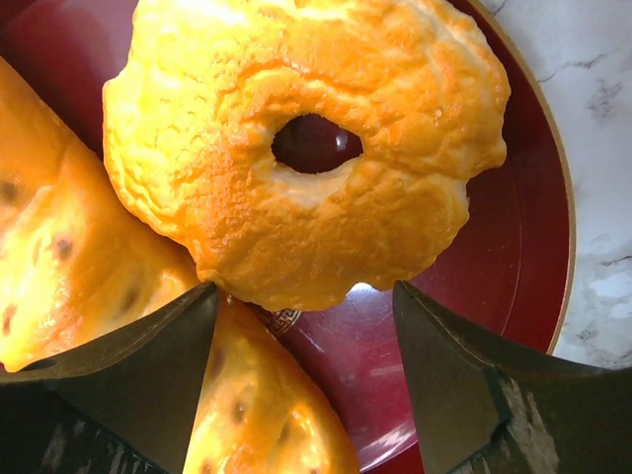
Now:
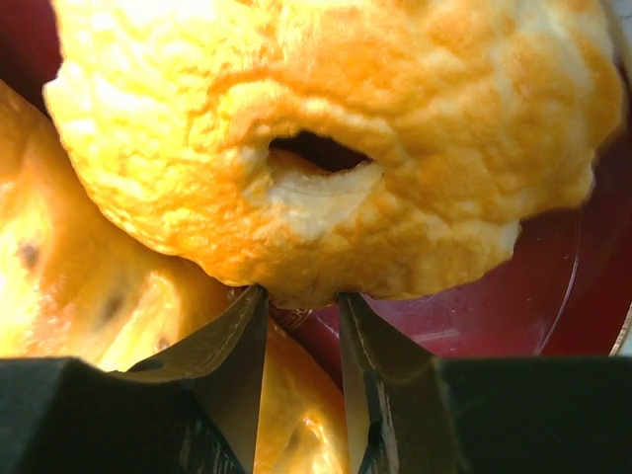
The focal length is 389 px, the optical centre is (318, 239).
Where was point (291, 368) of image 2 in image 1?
[282, 366]
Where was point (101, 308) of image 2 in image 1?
[121, 299]
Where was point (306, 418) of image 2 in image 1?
[295, 412]
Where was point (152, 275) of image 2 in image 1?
[164, 273]
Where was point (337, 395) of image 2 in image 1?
[320, 395]
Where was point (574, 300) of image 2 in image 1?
[519, 302]
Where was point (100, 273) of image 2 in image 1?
[122, 267]
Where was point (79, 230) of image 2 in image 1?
[107, 228]
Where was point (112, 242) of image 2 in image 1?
[133, 241]
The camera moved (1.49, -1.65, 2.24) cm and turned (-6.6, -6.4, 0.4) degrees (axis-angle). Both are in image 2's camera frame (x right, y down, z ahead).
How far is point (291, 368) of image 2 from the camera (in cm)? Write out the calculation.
Match in image 1: (282, 366)
Lens distortion: small
With the camera's turn undone = (282, 366) rotated by (6.6, 6.4, -0.4) degrees = (327, 318)
Shift in y = 318 - 368 = -50 px
Pixels from centre = 318 - 239 = 79 px
Depth = (focal length × move down - pixels from centre × move ahead) / shift = (389 × (-1.65) - 79 × 2.24) / (-50) = (-641.85 - 176.96) / (-50) = -818.81 / (-50) = 16.4 cm
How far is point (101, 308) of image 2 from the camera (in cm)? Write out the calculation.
Match in image 1: (121, 299)
Lens distortion: small
With the camera's turn undone = (121, 299) rotated by (6.6, 6.4, -0.4) degrees = (175, 253)
Shift in x = 175 - 101 = 74 px
Pixels from centre = 175 - 318 = -143 px
Depth = (focal length × move right - pixels from centre × move ahead) / shift = (389 × 1.49 - (-143) × 2.24) / 74 = (579.61 - (-320.32)) / 74 = 899.93 / 74 = 12.2 cm
